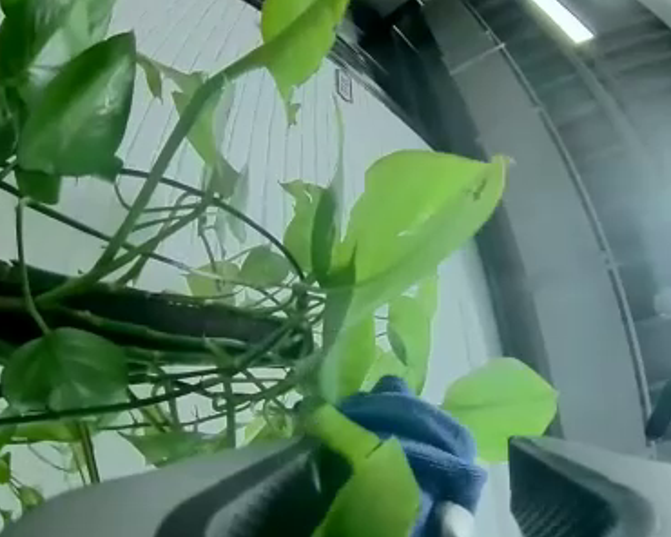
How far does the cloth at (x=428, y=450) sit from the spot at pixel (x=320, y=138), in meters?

Close to 1.318 meters.

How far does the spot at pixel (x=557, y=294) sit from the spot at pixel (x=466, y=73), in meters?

Close to 2.452 meters.

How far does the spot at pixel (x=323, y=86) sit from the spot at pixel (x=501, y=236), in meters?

Close to 1.761 meters.

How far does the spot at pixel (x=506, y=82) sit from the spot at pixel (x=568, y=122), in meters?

Close to 0.688 meters.

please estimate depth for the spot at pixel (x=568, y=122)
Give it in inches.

The spot at pixel (x=568, y=122) sits about 69.0 inches away.

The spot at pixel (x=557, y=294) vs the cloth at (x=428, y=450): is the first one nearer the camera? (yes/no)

No

